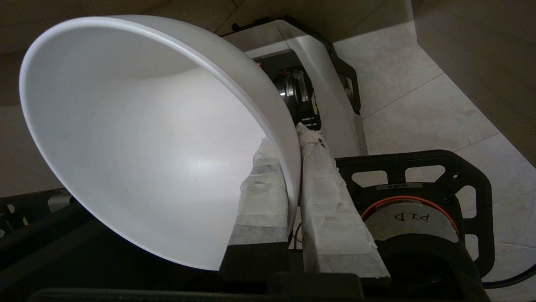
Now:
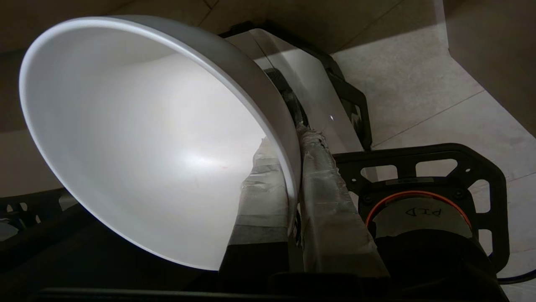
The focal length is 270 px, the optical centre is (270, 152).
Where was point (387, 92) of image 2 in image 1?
[372, 74]
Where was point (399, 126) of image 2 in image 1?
[382, 102]
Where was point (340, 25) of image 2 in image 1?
[336, 20]
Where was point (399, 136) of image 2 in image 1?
[382, 110]
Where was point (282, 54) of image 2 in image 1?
[296, 39]
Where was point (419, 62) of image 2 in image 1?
[396, 50]
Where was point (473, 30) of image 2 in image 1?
[429, 23]
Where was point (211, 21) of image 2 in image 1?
[236, 15]
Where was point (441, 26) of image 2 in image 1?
[411, 23]
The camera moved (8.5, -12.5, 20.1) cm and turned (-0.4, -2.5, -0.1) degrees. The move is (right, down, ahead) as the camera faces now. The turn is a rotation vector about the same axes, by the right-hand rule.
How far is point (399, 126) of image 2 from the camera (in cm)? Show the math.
Match in image 1: (382, 102)
Lens distortion: small
With the camera's turn undone = (382, 102) rotated by (0.4, 2.5, 0.1) degrees = (396, 99)
Disparity in y = 99 - 126 = -27 px
Pixels from centre = 99 - 152 = -53 px
Depth = (focal length * move down - pixels from centre * move ahead) / disparity = (270 * (-12.5) - (-53) * 20.1) / (-27) = (-3375 - (-1065.3)) / (-27) = -2309.7 / (-27) = 85.5 cm
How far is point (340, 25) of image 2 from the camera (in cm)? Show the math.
Match in image 1: (336, 20)
Lens distortion: small
With the camera's turn undone = (336, 20) rotated by (0.4, 2.5, 0.1) degrees = (349, 16)
Disparity in x = 349 - 340 = 9 px, too small to triangulate
Depth ≈ 71.3 cm
